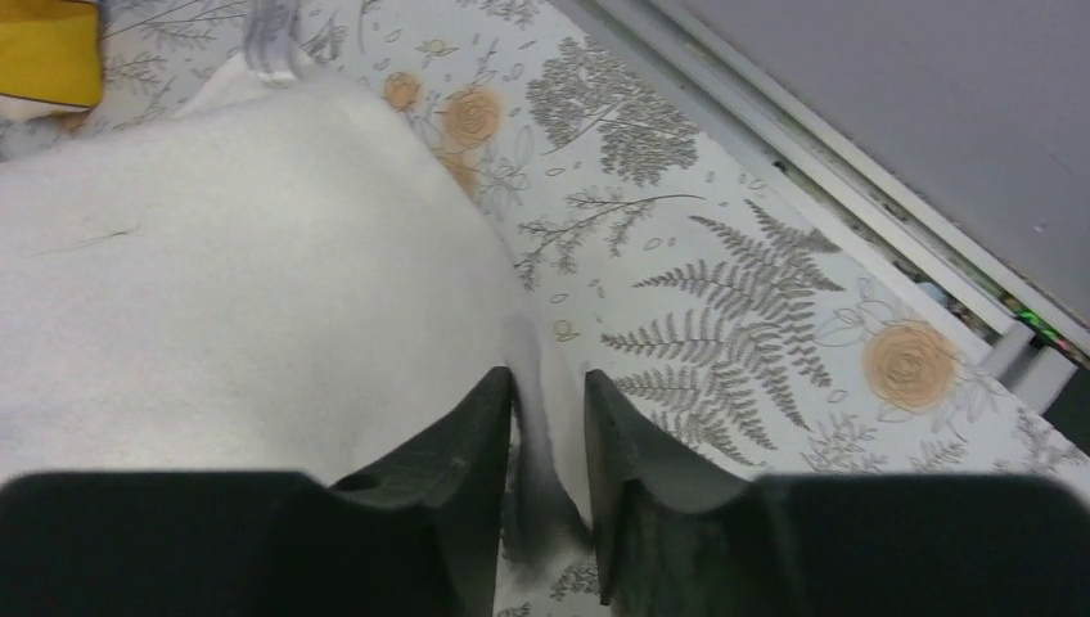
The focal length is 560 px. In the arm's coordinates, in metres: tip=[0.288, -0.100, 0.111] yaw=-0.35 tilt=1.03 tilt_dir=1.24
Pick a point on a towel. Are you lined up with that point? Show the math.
Towel: pixel (266, 301)
Spot straight below the gripper: (558, 388)
Gap right in the picture ≈ -0.132 m
Gap up in the picture ≈ 0.038 m
Picture right, in the arm's axes = (cos(yaw), sin(yaw)) = (cos(-0.35), sin(-0.35)) = (0.939, -0.343)
Picture up, in the arm's axes = (-sin(yaw), cos(yaw)) = (0.343, 0.939)
Move = gap right × picture right + gap up × picture up = -0.132 × (0.939, -0.343) + 0.038 × (0.343, 0.939) = (-0.111, 0.081) m
Target = tip + move = (0.288, -0.100) + (-0.111, 0.081) = (0.177, -0.019) m
Distance to move = √((-0.111)² + 0.081²) = 0.137 m
Lined up (within 0.02 m)? 0.137 ≥ 0.02, so no
